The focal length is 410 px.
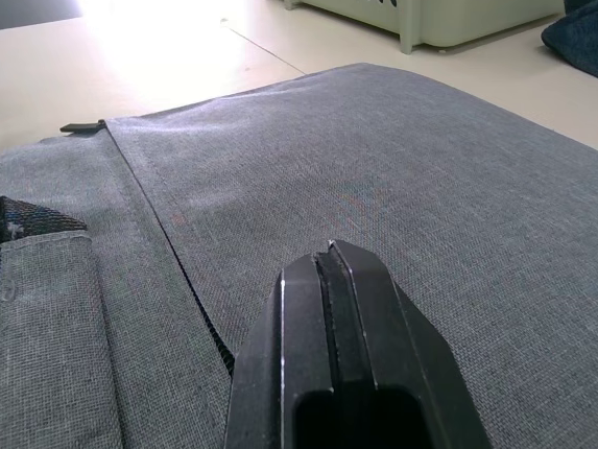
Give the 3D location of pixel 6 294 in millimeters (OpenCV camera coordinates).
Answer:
(-80, 19, 108)

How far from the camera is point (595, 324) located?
10.0 centimetres

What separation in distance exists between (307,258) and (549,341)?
6.2cm

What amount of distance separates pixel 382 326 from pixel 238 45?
419 mm

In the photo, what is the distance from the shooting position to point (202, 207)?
0.462ft

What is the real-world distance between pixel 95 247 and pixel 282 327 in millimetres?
95

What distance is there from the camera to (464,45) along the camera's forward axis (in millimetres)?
378

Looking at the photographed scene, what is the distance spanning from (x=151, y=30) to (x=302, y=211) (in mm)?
443

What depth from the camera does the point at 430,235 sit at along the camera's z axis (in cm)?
12.6

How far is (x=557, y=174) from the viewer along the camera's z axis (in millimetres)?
153

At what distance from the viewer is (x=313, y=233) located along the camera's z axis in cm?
12.8

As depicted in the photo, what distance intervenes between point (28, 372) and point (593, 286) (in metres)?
0.142

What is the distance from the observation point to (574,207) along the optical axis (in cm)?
13.7

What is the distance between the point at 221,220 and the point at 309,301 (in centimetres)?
7.3

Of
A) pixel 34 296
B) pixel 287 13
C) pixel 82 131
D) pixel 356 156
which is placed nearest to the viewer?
pixel 34 296

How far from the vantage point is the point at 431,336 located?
0.211 ft

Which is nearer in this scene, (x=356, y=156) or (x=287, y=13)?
(x=356, y=156)

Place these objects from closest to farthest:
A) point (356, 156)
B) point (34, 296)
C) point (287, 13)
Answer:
point (34, 296) → point (356, 156) → point (287, 13)

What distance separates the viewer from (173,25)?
48.6 centimetres

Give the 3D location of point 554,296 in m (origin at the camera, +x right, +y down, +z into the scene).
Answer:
(0.067, 0.019, 0.107)

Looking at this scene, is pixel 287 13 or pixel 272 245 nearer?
pixel 272 245

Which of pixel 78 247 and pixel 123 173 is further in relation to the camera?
pixel 123 173

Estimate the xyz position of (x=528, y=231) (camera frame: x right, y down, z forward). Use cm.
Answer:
(7.1, 0.2, 12.7)
